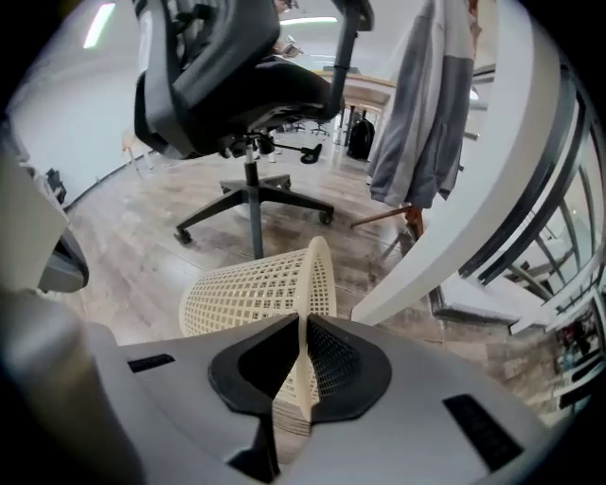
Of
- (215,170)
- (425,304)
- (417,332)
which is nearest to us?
(417,332)

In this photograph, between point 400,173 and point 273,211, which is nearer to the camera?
point 400,173

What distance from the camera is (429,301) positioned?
421 millimetres

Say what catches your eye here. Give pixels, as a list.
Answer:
- grey coat [426, 104]
- white slanted beam [492, 218]

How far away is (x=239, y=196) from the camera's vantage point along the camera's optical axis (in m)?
0.511

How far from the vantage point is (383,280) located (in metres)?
0.252

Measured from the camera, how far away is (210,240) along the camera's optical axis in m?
0.530

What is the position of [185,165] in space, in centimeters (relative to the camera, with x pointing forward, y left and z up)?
(121.8, 136.9, 89.5)

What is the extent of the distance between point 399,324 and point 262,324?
18.80 inches

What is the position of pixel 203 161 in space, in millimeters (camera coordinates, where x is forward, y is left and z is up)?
(1270, 1147, 924)

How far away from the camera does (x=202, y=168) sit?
1123 mm

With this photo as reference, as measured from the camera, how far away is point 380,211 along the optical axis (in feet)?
2.694

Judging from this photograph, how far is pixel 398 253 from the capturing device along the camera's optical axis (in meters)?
0.592

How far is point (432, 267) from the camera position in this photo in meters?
0.141

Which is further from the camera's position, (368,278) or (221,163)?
(221,163)

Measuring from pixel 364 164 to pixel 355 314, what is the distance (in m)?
1.790

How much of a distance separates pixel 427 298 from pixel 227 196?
0.863m

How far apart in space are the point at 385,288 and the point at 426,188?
343mm
